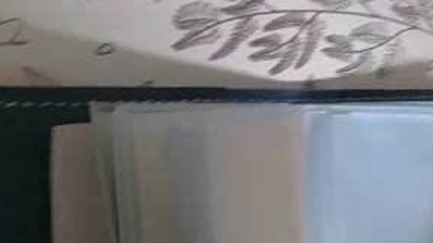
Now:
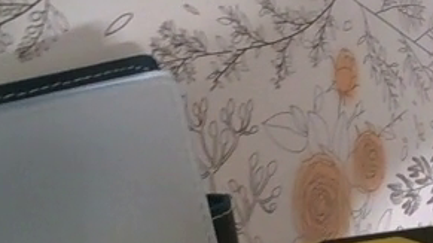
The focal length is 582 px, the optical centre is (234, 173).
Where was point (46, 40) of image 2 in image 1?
[394, 66]
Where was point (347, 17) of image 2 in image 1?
out of view
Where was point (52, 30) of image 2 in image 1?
[398, 59]
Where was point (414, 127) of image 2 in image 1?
out of view
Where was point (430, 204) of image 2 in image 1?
out of view
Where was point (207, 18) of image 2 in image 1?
out of view
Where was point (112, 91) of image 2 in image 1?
out of view
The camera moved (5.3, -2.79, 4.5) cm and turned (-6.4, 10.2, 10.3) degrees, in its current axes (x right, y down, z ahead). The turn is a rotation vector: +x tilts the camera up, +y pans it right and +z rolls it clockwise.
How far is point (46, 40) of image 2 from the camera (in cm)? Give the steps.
Match in image 1: (394, 66)
Lens distortion: small
Corrected for the turn = (394, 66) rotated by (6.4, -10.2, -10.3) degrees = (263, -16)
Shift in x = 263 - 46 = 217 px
Pixels from centre = 263 - 234 = 29 px
Depth = (focal length × move right - pixels from centre × move ahead) / shift = (582 × 5.3 - 29 × 4.5) / 217 = (3084.6 - 130.5) / 217 = 2954.1 / 217 = 13.6 cm
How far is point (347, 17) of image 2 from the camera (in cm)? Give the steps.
Match in image 1: out of view, so can't triangulate
Depth by eye ≈ 24.1 cm
